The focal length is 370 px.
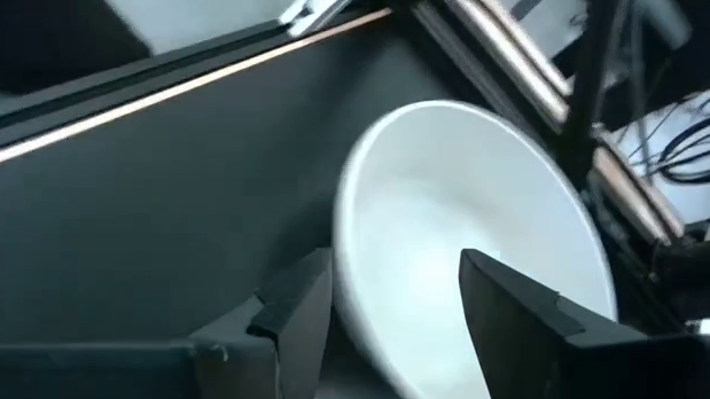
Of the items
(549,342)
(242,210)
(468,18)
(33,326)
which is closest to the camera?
(549,342)

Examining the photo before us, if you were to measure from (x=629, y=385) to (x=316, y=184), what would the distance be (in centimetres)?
21.7

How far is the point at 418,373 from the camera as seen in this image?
21.3 cm

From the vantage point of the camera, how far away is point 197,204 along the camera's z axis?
0.208 metres

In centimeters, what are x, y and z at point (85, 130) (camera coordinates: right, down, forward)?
(-14.3, -3.7, 19.6)

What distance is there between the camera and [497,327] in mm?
80

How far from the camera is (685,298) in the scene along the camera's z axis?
0.329 metres

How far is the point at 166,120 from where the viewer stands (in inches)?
8.60

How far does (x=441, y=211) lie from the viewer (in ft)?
0.906

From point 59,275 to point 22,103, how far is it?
9.1cm

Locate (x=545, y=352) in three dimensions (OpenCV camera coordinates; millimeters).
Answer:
(33, 26, 63)

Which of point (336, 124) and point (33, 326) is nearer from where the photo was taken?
point (33, 326)

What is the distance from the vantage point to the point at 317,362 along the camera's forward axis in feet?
0.284

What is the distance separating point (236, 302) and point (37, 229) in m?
0.097

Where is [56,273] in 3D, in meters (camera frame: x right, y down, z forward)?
(-0.135, 0.033, 0.166)

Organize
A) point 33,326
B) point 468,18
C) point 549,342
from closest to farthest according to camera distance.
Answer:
point 549,342, point 33,326, point 468,18

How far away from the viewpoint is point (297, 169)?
249mm

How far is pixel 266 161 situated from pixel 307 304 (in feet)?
0.581

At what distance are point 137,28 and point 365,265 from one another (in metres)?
0.207

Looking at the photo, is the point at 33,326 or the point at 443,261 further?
the point at 443,261

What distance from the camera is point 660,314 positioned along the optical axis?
1.138ft

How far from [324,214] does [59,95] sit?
159 millimetres

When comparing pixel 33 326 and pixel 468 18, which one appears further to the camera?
pixel 468 18
